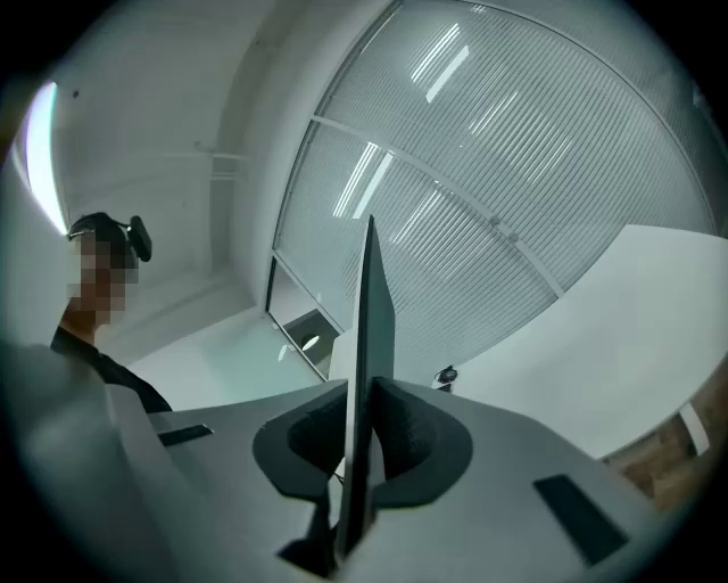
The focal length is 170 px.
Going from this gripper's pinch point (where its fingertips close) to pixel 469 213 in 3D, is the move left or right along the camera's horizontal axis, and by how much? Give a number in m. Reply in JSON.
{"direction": "right", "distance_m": 0.509}

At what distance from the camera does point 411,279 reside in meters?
0.97

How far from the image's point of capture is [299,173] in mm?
1238

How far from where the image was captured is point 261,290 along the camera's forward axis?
206.3cm

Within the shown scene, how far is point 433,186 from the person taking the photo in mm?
770

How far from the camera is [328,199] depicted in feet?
3.82

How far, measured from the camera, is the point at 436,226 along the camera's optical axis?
32.61 inches

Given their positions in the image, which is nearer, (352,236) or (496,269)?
(496,269)

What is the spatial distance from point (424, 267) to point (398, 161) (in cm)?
61.6

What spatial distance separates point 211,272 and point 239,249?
2.515ft

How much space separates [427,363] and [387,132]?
144.8 cm

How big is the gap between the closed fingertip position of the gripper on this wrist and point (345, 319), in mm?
1329

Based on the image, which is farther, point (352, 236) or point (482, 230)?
point (352, 236)

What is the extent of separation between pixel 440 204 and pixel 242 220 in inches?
89.99

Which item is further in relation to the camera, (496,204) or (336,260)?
(336,260)

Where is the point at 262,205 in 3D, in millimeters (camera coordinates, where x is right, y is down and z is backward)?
(-1085, -895, -1551)

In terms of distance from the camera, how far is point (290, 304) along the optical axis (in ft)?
7.65

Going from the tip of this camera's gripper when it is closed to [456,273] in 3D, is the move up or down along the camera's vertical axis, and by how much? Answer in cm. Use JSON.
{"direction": "up", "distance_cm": 13.6}

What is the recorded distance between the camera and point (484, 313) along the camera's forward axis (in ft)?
2.56

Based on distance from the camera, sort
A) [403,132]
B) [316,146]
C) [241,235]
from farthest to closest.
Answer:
1. [241,235]
2. [316,146]
3. [403,132]

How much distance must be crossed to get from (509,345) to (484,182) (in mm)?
798

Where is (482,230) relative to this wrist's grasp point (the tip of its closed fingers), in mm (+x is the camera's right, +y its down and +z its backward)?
(565, -335, -590)

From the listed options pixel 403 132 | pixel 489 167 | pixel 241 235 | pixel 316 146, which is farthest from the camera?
pixel 241 235

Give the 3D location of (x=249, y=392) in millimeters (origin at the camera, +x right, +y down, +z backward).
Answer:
(-1384, 1227, -1657)

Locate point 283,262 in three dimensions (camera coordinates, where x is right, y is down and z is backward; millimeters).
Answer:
(-828, -283, -1648)

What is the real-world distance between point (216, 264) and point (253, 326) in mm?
1260

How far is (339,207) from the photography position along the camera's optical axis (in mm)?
1128
